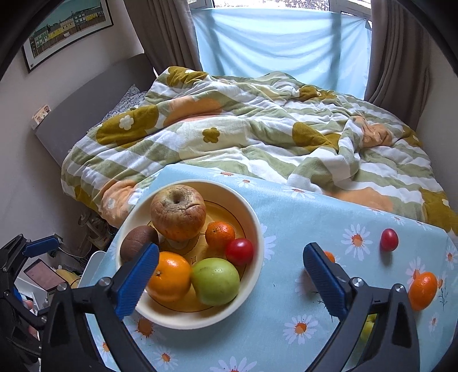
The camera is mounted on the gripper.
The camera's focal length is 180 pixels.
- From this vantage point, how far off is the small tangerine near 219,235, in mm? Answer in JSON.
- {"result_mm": 200}
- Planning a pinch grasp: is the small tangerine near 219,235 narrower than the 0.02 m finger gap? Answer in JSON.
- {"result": false}
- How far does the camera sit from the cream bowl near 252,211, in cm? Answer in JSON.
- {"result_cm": 21.0}
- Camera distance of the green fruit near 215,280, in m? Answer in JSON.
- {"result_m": 0.153}
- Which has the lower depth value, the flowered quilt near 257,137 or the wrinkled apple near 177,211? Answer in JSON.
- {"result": "wrinkled apple"}
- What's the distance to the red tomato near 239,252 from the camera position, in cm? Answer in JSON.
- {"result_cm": 18.5}
